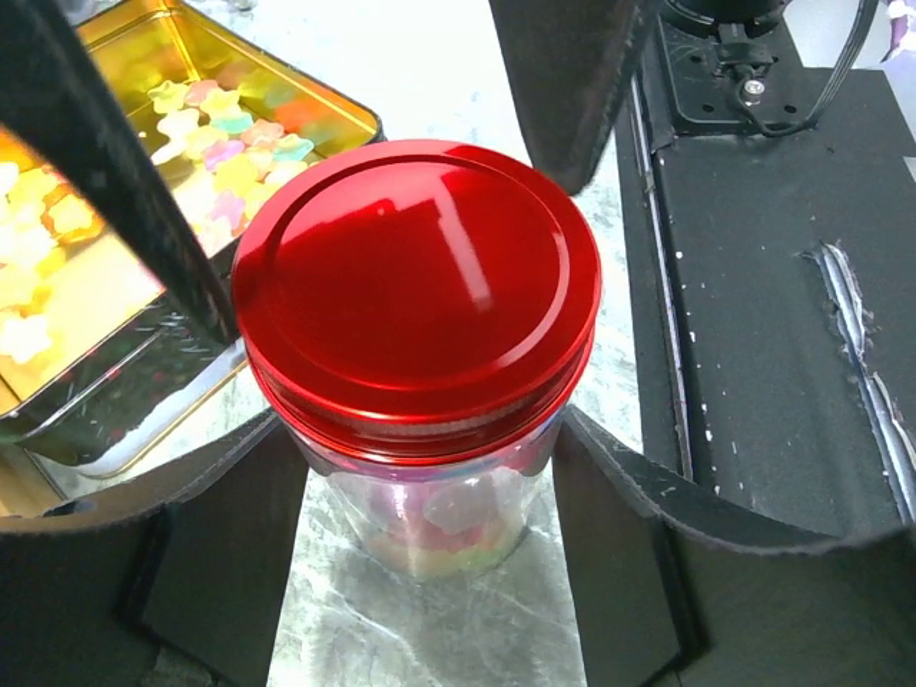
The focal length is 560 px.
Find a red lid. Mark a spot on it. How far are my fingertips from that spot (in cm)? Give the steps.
Where the fingertips would meet: at (433, 413), depth ≈ 14.9 cm
Red lid: at (418, 278), depth ≈ 9.0 cm
Ahead = object depth − fingertip depth = 9.0 − 14.9 = -5.9 cm
Right of the fingertips ≈ 0.0 cm
Down from the fingertips ≈ -2.9 cm
Total distance = √(ahead² + right² + down²) = √((-5.9)² + 0.0² + (-2.9)²) = 6.6 cm
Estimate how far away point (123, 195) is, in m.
0.063
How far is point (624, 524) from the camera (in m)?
0.086
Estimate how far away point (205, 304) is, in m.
0.082
